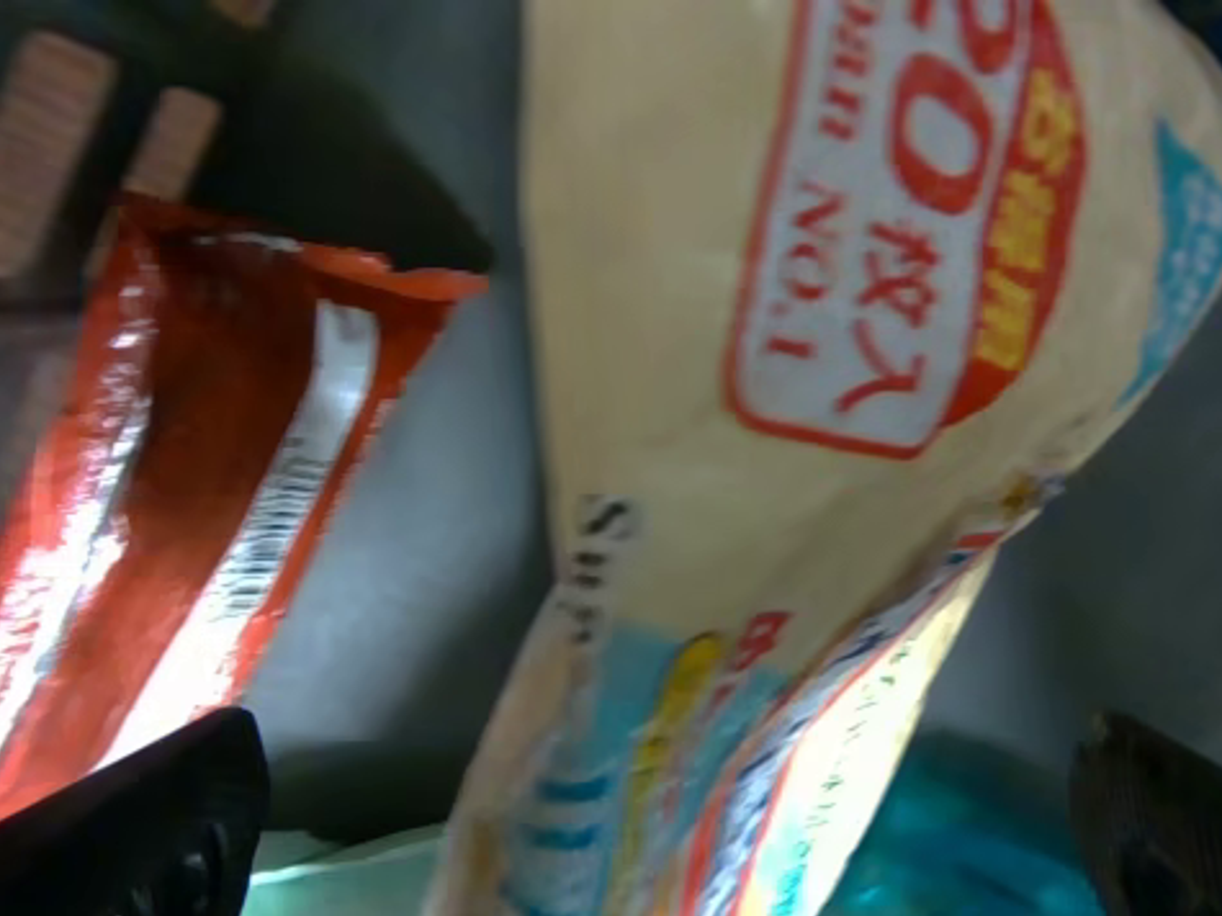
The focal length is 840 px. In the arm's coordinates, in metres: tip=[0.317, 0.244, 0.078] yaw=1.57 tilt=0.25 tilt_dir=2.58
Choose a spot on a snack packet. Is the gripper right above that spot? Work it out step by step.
Snack packet: pixel (255, 333)
Spot straight below the gripper: (612, 574)
Error right in the picture ≈ -0.048 m
Error up in the picture ≈ 0.046 m
Picture right, in the arm's axes = (cos(yaw), sin(yaw)) = (cos(1.57), sin(1.57)) = (0.001, 1.000)
Picture up, in the arm's axes = (-sin(yaw), cos(yaw)) = (-1.000, 0.001)
Move = error right × picture right + error up × picture up = -0.048 × (0.001, 1.000) + 0.046 × (-1.000, 0.001) = (-0.046, -0.048) m
Target = tip + move = (0.317, 0.244) + (-0.046, -0.048) = (0.271, 0.196) m
Length of the move = √((-0.046)² + (-0.048)²) = 0.066 m
Lined up (within 0.02 m)? 0.066 ≥ 0.02, so no
